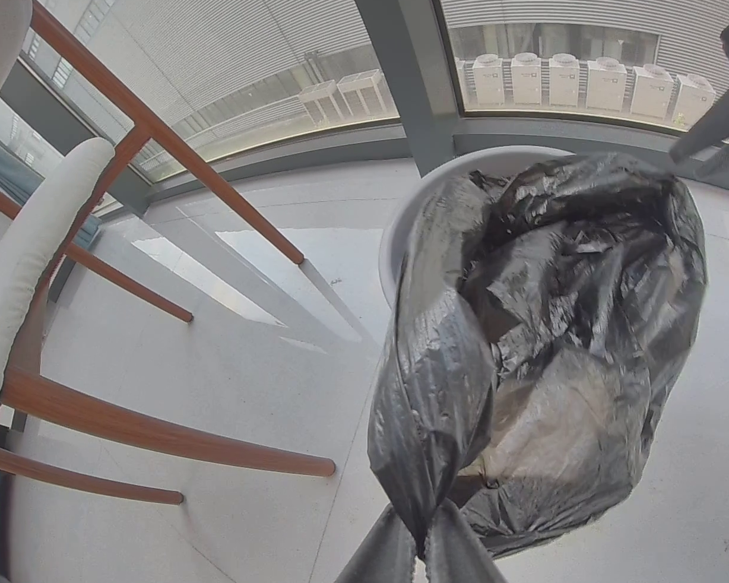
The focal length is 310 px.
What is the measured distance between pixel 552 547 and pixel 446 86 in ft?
2.54

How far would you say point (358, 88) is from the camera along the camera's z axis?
70.3 cm

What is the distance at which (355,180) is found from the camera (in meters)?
0.75

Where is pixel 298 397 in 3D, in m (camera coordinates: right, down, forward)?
(-0.115, 0.176, 0.503)

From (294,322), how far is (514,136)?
0.57m

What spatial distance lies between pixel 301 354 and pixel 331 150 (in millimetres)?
533

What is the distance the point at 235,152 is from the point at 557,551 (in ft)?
4.33

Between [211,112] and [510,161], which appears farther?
[211,112]

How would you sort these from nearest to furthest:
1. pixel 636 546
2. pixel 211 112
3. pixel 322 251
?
pixel 636 546 < pixel 322 251 < pixel 211 112

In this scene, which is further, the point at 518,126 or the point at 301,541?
the point at 518,126

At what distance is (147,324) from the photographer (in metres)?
0.85

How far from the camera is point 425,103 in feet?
1.63

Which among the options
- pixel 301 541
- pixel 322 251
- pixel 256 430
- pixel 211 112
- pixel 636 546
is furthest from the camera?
pixel 211 112

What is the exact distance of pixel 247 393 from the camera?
0.55 m

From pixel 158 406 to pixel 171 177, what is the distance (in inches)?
42.16

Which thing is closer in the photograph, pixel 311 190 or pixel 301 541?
pixel 301 541

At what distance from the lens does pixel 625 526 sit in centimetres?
21.8

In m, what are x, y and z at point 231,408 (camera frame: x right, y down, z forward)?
(-0.264, 0.216, 0.553)

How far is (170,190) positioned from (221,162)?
0.37 meters

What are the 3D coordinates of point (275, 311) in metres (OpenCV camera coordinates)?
(-0.181, 0.039, 0.626)

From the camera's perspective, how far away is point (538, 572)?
23.5cm

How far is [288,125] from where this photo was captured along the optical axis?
87.4 centimetres

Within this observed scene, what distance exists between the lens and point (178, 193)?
1242 millimetres
